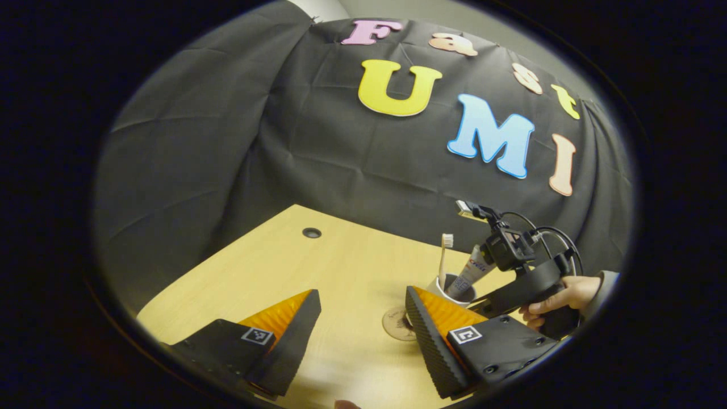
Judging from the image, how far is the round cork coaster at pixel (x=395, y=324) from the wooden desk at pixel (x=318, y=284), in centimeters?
19.5 cm
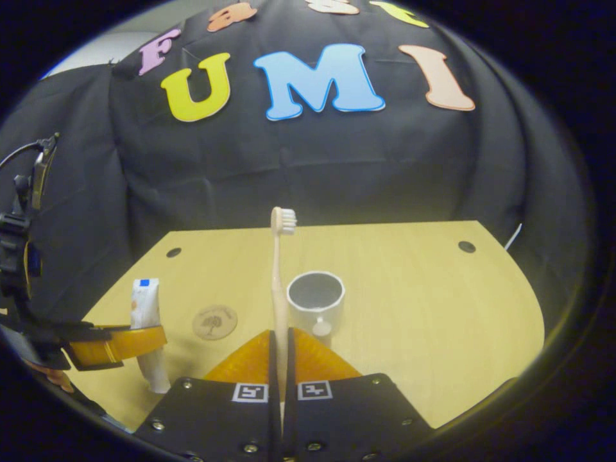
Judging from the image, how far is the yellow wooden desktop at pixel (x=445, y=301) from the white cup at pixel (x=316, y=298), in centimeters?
25.6 cm
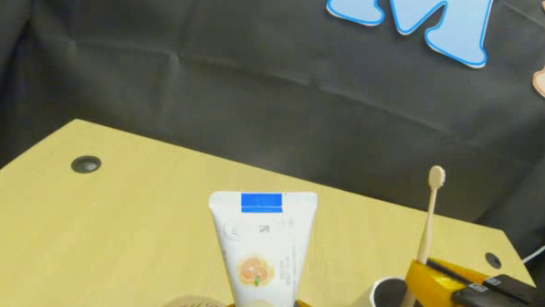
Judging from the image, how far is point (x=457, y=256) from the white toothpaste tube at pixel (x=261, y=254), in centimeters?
62.3 cm
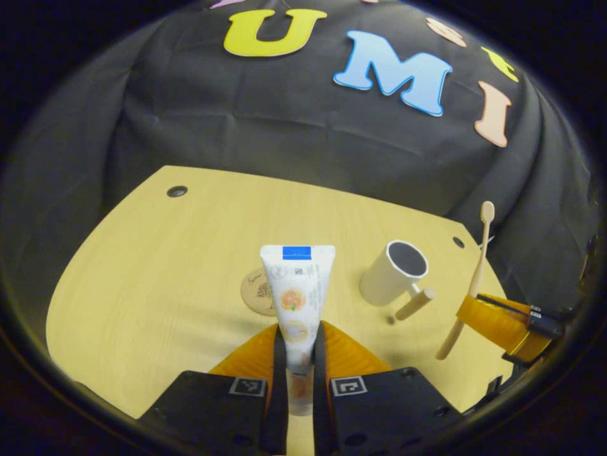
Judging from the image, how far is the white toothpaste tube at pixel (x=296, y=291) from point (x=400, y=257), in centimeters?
30.8 cm
